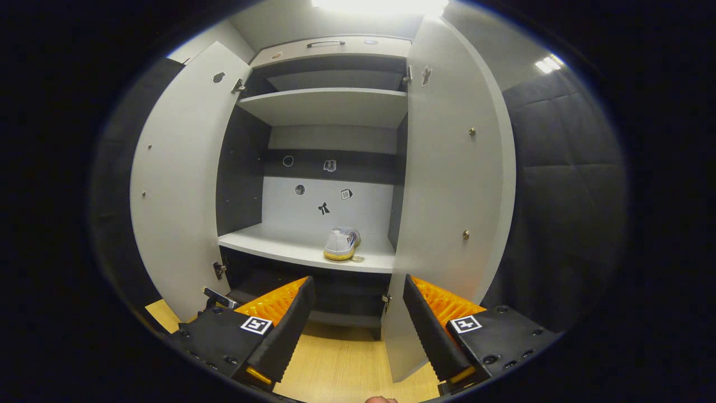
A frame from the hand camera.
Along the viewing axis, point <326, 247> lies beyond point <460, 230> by 0.259 meters.
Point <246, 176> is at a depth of 0.500 meters.
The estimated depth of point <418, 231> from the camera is 0.243 meters.
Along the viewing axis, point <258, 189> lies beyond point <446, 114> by 0.430 meters.
